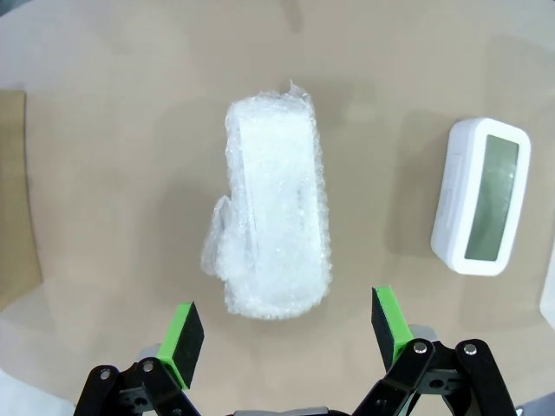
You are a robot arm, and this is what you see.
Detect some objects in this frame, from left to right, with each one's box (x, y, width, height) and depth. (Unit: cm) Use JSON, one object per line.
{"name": "brown cardboard piece", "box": [0, 90, 41, 220], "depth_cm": 27.6}
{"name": "bubble wrapped package", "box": [201, 85, 129, 234], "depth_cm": 20.6}
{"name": "white plastic object", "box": [431, 118, 100, 158], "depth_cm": 22.2}

